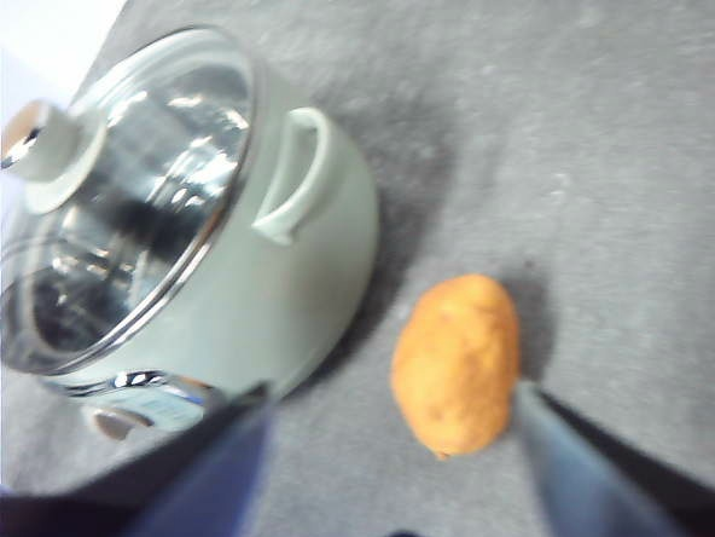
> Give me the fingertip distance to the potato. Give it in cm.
From the fingertips, the distance to the potato comes to 13.5 centimetres.
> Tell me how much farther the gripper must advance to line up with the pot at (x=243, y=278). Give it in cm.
Along the gripper's pointing direction, the pot lies ahead of the fingertips by 15.0 centimetres.
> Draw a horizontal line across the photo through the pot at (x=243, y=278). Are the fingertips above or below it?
In the photo, the fingertips are below the pot at (x=243, y=278).
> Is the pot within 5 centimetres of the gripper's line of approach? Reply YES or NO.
NO
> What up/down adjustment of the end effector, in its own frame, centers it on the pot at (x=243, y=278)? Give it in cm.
The up/down move of the end effector in its own frame that lines it up with the pot at (x=243, y=278) is 2.5 centimetres down.
